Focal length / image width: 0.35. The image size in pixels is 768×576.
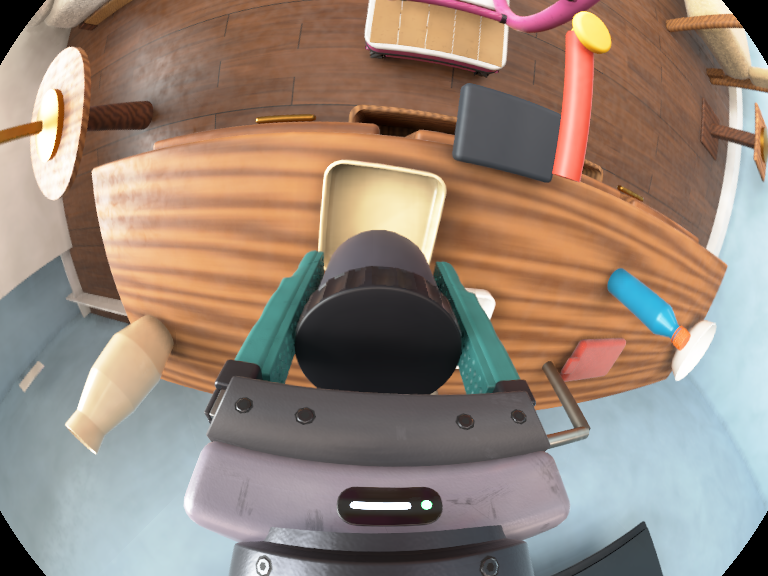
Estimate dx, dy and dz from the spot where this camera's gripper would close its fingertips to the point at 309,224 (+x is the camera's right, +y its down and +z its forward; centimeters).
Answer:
(-9.5, -7.1, 17.0)

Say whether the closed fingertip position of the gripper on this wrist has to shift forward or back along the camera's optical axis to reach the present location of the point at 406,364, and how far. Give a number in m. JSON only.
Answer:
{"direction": "back", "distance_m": 0.062}

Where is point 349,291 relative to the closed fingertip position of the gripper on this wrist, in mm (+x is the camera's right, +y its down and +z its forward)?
(-8, 14, -80)

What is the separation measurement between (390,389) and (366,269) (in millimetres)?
55

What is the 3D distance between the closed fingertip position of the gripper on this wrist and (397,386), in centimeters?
7.9

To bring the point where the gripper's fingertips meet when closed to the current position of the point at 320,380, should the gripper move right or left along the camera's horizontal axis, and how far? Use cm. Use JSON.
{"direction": "left", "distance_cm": 2.5}

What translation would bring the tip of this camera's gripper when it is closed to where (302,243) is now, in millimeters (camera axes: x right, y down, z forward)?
(-108, -48, 183)

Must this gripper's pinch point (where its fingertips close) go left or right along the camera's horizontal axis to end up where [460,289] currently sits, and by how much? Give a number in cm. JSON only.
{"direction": "right", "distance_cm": 4.2}

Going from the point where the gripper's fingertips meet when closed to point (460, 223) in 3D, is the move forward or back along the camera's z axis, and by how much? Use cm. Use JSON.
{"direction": "forward", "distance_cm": 17.3}

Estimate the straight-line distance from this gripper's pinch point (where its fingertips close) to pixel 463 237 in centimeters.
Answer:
22.2

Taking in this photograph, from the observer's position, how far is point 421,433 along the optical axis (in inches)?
2.07

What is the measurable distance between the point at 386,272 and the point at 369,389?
5.3 centimetres

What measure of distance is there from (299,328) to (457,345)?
0.200ft

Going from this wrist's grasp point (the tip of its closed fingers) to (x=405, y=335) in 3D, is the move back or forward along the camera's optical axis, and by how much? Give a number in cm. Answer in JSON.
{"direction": "back", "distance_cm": 7.0}

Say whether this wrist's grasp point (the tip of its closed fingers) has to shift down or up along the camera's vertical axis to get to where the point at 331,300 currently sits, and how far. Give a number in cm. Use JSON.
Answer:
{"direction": "down", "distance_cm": 1.7}

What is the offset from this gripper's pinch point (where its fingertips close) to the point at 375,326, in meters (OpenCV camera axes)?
(0.000, 0.026, -0.072)

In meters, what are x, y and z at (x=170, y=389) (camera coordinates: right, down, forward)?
(-1.181, 0.561, 1.074)

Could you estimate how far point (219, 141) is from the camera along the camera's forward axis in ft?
0.896

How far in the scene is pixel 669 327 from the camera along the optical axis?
0.241 meters

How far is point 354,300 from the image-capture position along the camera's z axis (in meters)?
0.090
